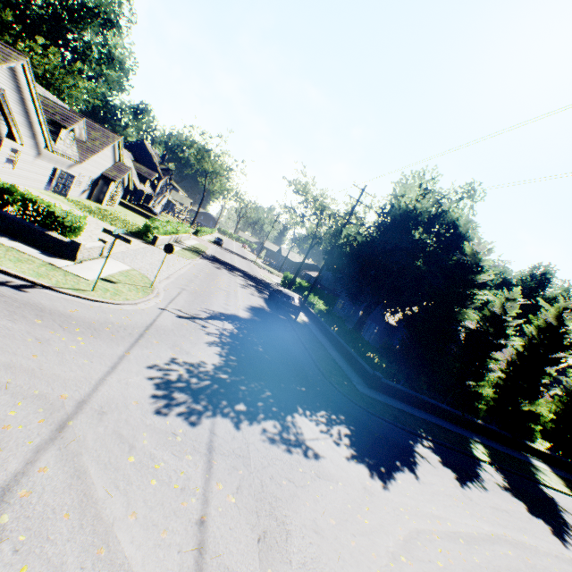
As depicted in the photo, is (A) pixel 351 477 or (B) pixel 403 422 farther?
(B) pixel 403 422

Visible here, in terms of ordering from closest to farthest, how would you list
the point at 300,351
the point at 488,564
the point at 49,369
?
1. the point at 49,369
2. the point at 488,564
3. the point at 300,351

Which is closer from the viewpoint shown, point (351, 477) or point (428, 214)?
point (351, 477)

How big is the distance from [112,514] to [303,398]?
7373 mm

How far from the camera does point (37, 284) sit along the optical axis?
9.01 meters

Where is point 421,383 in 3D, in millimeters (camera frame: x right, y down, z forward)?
(7649, 5528, 16156)

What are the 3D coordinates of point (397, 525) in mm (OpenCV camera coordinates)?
(2600, 5587, 6684)

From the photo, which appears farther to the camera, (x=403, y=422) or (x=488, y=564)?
(x=403, y=422)

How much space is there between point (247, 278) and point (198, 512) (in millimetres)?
30193

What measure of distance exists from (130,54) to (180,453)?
292ft

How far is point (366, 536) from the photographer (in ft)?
19.4

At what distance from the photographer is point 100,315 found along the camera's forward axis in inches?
360

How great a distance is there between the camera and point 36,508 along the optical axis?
3.70 metres

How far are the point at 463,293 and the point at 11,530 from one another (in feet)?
60.6

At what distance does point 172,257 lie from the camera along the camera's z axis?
23719 mm

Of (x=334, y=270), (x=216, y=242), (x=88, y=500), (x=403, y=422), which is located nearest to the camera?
(x=88, y=500)

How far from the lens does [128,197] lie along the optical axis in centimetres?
4325

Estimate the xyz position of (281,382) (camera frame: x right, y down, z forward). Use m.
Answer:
(-0.19, 3.72, 10.97)

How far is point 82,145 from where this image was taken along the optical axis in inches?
1102

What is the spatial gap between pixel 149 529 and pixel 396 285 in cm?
2034

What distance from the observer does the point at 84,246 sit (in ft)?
40.4

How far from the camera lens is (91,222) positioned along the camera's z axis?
2170cm

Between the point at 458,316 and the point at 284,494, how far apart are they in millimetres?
16174
